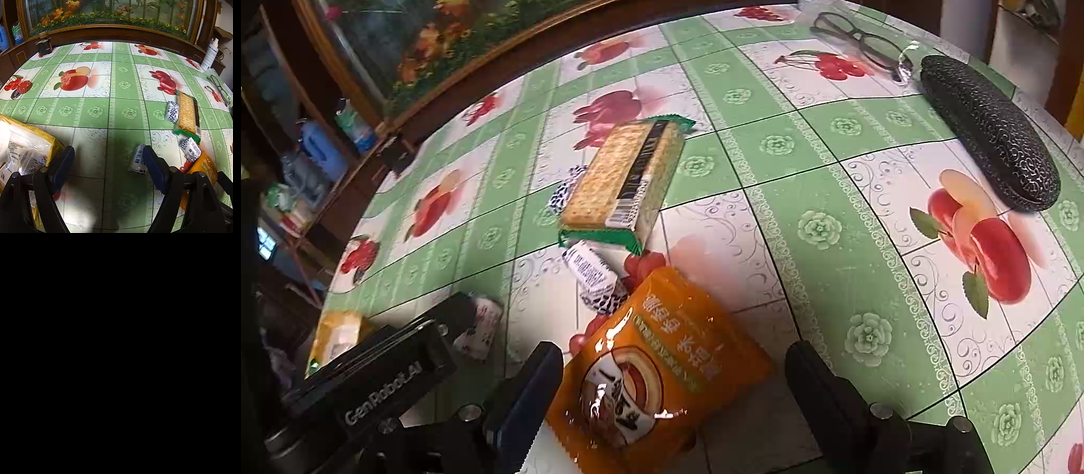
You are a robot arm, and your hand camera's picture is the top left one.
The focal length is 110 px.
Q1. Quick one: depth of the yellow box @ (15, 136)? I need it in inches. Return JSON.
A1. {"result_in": 3.7}

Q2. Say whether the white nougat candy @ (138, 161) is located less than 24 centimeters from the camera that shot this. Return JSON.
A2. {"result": true}

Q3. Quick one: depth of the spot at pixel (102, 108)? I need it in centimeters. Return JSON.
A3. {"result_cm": 17.2}

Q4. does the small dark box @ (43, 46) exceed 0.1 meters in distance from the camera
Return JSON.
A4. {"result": true}

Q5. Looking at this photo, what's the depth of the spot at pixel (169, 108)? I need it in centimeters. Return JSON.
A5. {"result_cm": 16.7}

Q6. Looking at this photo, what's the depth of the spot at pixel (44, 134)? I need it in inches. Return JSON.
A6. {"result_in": 3.6}

